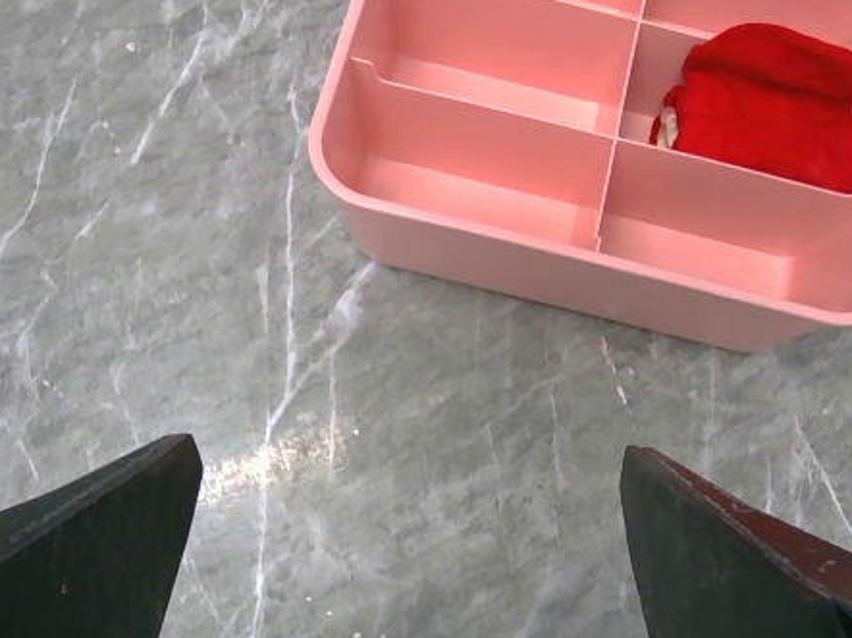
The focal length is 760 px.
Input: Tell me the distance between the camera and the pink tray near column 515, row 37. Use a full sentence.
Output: The depth at the pink tray near column 515, row 37 is 14.0 in.
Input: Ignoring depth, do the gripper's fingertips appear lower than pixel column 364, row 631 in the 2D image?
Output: No.
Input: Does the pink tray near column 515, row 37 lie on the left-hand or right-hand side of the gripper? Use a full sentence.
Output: Relative to the gripper, the pink tray near column 515, row 37 is on the right.
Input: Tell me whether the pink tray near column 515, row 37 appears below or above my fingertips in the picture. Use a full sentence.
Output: In the picture, the pink tray near column 515, row 37 is above the fingertips.
